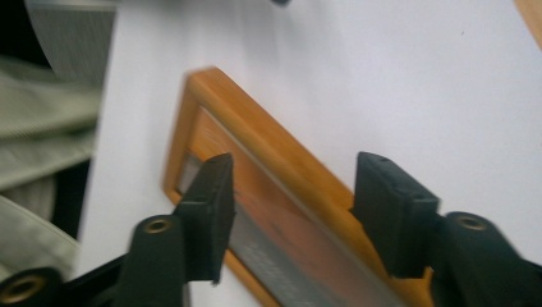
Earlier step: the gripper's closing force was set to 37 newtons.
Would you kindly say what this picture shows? It shows a black gripper with its fingers on either side of the edge of an orange-brown framed object on a white surface.
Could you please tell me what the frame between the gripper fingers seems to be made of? It looks like wood.
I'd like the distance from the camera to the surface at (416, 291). Relative to the camera, the surface at (416, 291) sits at a depth of 9.2 cm.
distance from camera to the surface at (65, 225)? The surface at (65, 225) appears at a camera distance of 25.0 cm.
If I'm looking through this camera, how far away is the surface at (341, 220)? Looking through the camera, the surface at (341, 220) is about 10.7 cm away.
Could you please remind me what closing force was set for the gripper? The closing force was set to 37 newtons.
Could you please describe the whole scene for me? A rectangular object with an orange-brown, wood-like frame and a shiny inner panel lies at an angle on a white surface. Two black gripper fingers reach in from the lower part of the view, one on each side of the frame's edge. Some blurry pale, folded material is visible at the left edge.
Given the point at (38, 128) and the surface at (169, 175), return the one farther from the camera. Comparing the surface at (169, 175) and the point at (38, 128), the more distant object is the point at (38, 128).
